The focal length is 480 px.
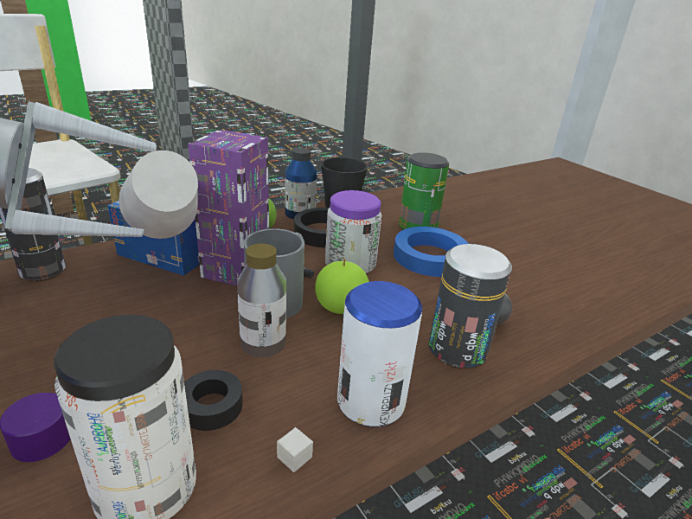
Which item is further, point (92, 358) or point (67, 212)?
point (67, 212)

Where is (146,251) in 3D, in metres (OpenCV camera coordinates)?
(-0.268, -0.011, 0.650)

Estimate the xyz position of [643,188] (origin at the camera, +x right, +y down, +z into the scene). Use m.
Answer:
(0.661, -0.159, 1.077)

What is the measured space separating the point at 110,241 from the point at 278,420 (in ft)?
1.397

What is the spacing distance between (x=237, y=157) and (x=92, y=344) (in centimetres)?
29.3

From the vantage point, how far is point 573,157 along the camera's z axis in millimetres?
2476

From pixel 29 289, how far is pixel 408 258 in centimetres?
48.9

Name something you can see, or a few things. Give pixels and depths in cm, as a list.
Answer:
- jar (353, 228): 62.8 cm
- cup (160, 195): 45.9 cm
- can (423, 190): 75.2 cm
- bottle (300, 183): 78.3 cm

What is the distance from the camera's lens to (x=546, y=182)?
42.06 inches

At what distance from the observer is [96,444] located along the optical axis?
29.7 centimetres

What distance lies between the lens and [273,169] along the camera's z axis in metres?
2.885

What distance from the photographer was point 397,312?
1.298ft

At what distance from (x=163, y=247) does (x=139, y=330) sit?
0.338m

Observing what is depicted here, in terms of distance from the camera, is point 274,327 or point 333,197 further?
point 333,197

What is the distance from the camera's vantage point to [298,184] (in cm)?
78.4

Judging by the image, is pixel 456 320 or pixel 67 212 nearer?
pixel 456 320

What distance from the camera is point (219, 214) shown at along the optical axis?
0.586 meters

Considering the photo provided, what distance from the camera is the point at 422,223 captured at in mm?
779
